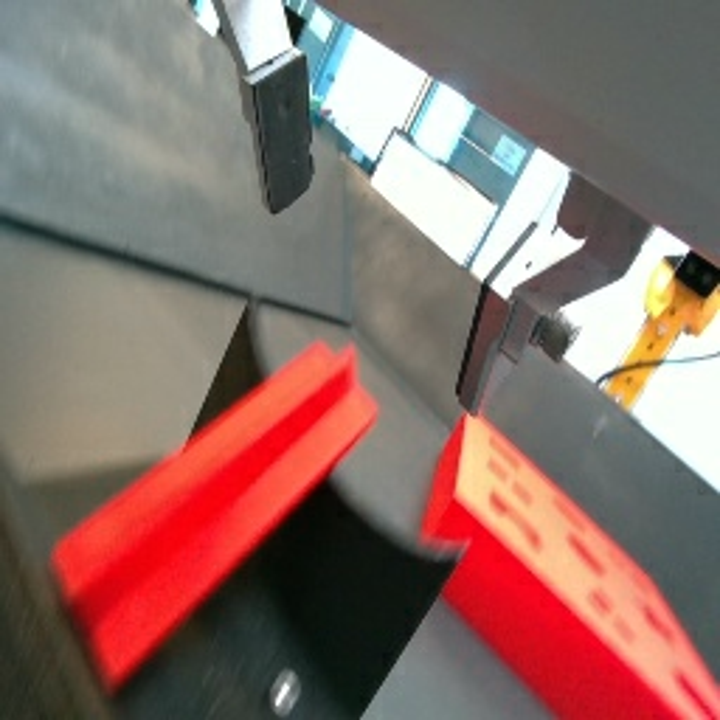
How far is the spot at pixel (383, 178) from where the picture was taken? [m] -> Approximately 2.513 m.
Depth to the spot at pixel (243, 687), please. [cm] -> Approximately 14.8 cm.
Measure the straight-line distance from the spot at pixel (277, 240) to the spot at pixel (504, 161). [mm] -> It's about 3365 mm.
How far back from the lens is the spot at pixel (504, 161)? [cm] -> Close to 342.4 cm.
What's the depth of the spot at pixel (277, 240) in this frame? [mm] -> It's roughly 502 mm from the lens.
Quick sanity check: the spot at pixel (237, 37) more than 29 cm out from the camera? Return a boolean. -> false
